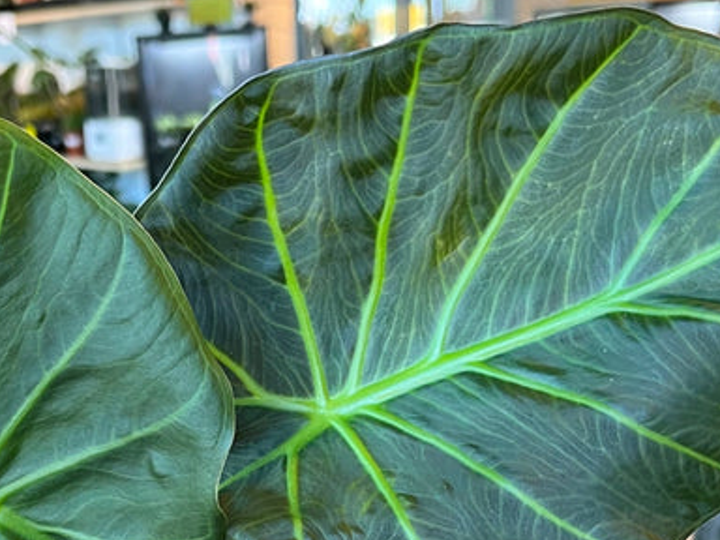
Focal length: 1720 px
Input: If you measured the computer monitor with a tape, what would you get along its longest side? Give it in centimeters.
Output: 44 centimeters
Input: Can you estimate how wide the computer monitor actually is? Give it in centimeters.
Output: 26 centimeters
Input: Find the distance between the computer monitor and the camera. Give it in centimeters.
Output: 450 centimeters
